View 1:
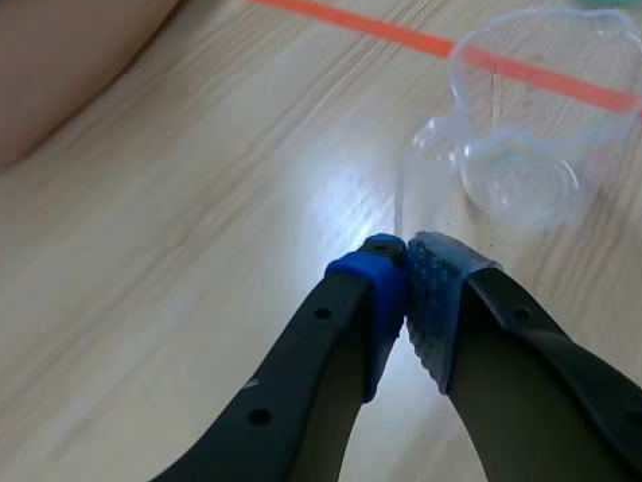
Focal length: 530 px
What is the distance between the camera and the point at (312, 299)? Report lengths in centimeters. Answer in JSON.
{"result_cm": 9.1}
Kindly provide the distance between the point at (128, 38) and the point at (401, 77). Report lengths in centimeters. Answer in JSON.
{"result_cm": 22.6}
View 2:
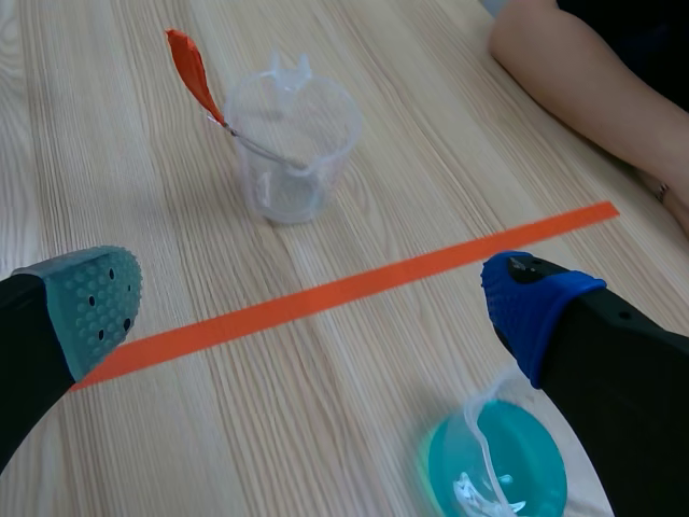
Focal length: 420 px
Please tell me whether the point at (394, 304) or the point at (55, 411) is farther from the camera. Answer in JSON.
{"result": "point at (394, 304)"}
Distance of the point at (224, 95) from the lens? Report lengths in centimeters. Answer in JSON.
{"result_cm": 41.4}
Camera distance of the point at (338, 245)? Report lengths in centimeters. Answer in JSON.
{"result_cm": 35.0}
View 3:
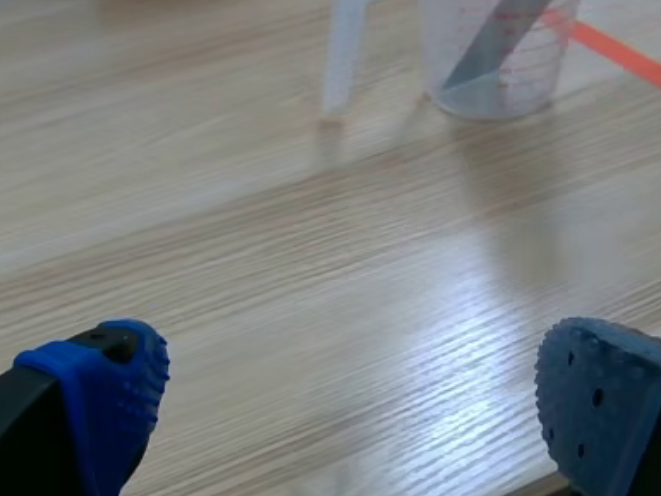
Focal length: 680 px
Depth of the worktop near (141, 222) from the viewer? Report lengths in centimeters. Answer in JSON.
{"result_cm": 35.0}
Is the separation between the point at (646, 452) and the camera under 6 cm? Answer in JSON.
{"result": false}
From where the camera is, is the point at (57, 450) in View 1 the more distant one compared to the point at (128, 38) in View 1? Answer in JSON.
{"result": false}
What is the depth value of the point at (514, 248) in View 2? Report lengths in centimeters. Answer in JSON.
{"result_cm": 38.2}
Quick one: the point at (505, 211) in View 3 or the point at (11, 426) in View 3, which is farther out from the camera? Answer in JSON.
{"result": "point at (505, 211) in View 3"}
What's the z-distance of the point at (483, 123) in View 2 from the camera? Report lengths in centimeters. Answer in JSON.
{"result_cm": 46.6}
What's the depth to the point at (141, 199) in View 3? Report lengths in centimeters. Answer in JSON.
{"result_cm": 36.4}
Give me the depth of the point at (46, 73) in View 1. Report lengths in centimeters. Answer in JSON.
{"result_cm": 38.7}
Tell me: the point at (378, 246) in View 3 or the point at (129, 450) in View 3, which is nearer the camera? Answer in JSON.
{"result": "point at (129, 450) in View 3"}
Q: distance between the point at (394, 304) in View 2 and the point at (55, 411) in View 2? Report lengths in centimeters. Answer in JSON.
{"result_cm": 23.5}
